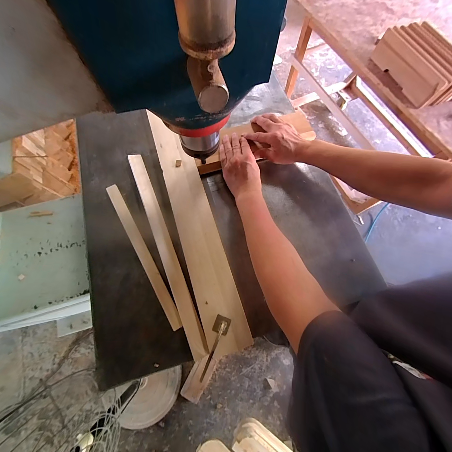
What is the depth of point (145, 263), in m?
0.410
